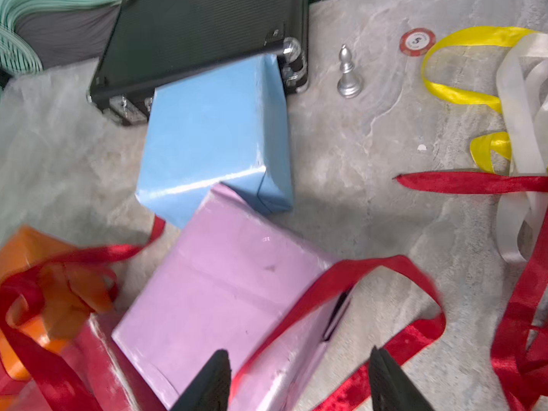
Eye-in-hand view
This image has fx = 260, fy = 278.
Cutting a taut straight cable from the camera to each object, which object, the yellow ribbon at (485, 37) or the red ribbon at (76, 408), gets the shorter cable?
The red ribbon

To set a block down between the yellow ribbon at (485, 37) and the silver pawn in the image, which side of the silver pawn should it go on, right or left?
Right

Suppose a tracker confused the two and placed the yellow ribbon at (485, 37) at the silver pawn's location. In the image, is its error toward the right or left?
Left

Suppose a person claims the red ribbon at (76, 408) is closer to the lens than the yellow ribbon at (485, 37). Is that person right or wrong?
Right

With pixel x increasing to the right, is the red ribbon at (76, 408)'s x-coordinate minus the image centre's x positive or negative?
Negative

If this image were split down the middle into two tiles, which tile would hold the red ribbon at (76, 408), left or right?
Left

